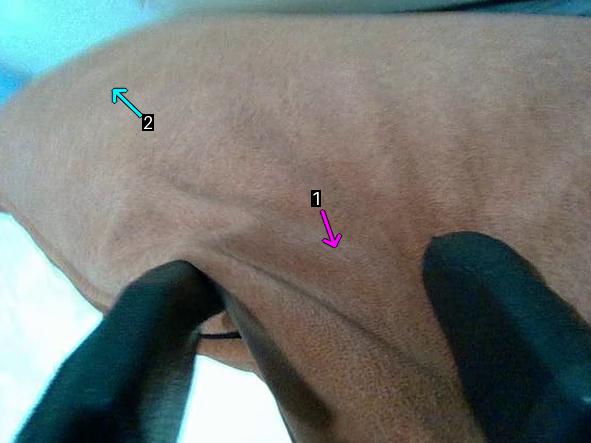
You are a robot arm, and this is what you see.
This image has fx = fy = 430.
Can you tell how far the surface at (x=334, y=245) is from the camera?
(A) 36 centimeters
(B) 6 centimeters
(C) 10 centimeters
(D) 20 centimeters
C
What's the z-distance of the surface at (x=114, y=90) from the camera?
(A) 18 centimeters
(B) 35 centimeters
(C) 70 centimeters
A
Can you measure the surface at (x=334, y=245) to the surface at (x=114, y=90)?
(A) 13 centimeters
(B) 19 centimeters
A
